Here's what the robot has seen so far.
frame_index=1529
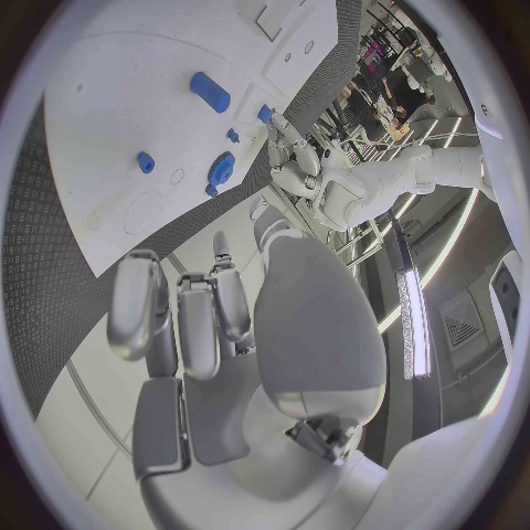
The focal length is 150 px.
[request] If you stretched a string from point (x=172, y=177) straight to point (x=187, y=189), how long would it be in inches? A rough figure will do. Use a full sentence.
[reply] Measured in 3D, the distance from point (x=172, y=177) to point (x=187, y=189) is 2 inches.
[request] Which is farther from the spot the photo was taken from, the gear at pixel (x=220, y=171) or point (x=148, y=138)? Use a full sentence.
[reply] In terms of distance to the camera, between the gear at pixel (x=220, y=171) and point (x=148, y=138) the larger belongs to the gear at pixel (x=220, y=171).
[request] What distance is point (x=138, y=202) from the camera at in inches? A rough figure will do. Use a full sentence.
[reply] The estimated depth of point (x=138, y=202) from the camera is 6 inches.
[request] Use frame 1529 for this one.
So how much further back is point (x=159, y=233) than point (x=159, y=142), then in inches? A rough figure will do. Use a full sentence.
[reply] The extra depth of point (x=159, y=233) over point (x=159, y=142) is 5 inches.
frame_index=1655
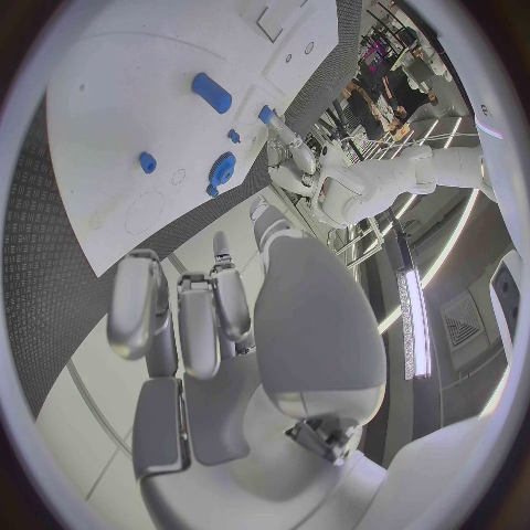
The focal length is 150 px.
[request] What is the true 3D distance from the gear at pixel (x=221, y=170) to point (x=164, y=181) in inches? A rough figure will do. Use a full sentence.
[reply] Between the gear at pixel (x=221, y=170) and point (x=164, y=181), the distance is 4 inches.
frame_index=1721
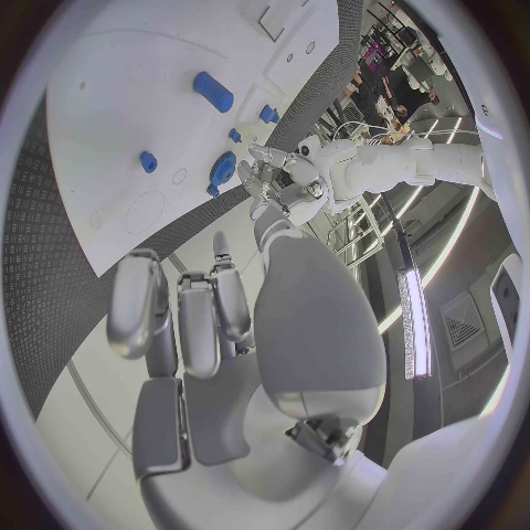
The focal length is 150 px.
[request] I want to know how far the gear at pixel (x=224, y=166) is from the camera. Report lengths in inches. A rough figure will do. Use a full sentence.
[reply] From where the picture was taken, the gear at pixel (x=224, y=166) is about 9 inches away.
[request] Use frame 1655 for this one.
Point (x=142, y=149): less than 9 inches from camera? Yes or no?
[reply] Yes
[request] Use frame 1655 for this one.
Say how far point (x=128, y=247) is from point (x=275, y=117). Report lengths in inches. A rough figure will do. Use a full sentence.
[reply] The vector from point (x=128, y=247) to point (x=275, y=117) has a length of 12 inches.
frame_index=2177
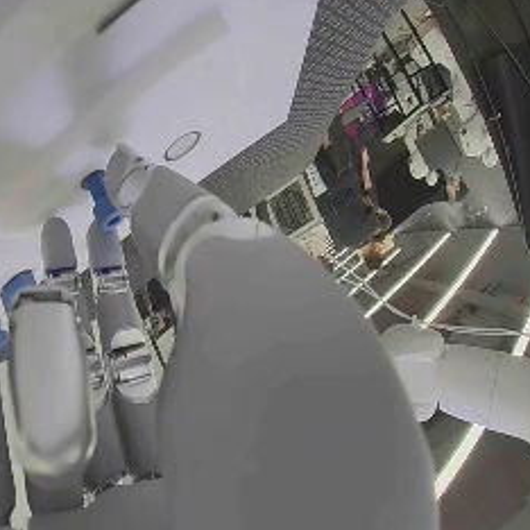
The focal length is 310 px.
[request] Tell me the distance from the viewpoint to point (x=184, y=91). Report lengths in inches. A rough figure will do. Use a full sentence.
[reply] Point (x=184, y=91) sits 5 inches from the camera.
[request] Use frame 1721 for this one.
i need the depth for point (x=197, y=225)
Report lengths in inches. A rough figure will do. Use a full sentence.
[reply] In camera coordinates, point (x=197, y=225) has a depth of 15 inches.
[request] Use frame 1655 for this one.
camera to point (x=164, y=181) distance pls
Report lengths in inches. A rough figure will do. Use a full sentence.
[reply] Point (x=164, y=181) appears at a camera distance of 6 inches.
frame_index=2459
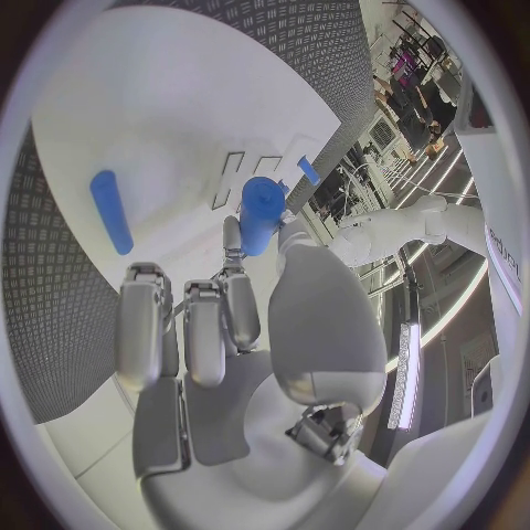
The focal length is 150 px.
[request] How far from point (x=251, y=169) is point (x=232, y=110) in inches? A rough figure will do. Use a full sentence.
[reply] Measured point to point, point (x=232, y=110) and point (x=251, y=169) are 2 inches apart.
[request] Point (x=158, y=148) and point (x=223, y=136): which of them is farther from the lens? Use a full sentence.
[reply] In terms of distance to the camera, between point (x=158, y=148) and point (x=223, y=136) the larger belongs to point (x=223, y=136).
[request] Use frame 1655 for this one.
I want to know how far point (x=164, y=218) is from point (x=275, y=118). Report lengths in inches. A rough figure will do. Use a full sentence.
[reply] Measured in 3D, the distance from point (x=164, y=218) to point (x=275, y=118) is 10 inches.
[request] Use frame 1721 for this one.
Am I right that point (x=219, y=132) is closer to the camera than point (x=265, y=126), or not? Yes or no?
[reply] Yes
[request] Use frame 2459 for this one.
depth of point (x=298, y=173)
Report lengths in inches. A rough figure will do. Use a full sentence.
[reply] From the look of it, point (x=298, y=173) is 11 inches from the camera.
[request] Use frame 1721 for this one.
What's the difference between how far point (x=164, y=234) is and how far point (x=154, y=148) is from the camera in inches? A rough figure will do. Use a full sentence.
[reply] From the viewpoint, point (x=164, y=234) is farther than point (x=154, y=148) by approximately 6 inches.
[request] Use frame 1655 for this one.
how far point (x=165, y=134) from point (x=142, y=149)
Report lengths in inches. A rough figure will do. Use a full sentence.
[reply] Point (x=142, y=149) lies at a distance from point (x=165, y=134) of about 1 inch.
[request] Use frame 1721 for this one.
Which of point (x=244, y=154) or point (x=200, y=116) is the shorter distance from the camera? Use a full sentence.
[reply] Between point (x=200, y=116) and point (x=244, y=154), the nearer to the camera turns out to be point (x=200, y=116).
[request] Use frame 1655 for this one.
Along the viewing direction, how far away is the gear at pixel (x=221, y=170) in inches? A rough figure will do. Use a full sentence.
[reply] The camera sees the gear at pixel (x=221, y=170) at a depth of 9 inches.
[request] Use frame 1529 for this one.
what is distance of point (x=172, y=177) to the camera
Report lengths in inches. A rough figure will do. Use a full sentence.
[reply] The estimated depth of point (x=172, y=177) from the camera is 7 inches.
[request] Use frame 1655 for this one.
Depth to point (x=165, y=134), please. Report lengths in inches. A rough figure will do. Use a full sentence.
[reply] The distance between the lens and point (x=165, y=134) is 4 inches.
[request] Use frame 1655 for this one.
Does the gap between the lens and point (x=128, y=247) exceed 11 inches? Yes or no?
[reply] No
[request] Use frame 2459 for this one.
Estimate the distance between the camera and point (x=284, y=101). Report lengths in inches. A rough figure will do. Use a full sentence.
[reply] From the lens, point (x=284, y=101) is about 4 inches away.
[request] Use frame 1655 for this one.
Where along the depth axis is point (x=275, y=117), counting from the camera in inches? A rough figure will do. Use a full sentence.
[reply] The estimated depth of point (x=275, y=117) from the camera is 9 inches.
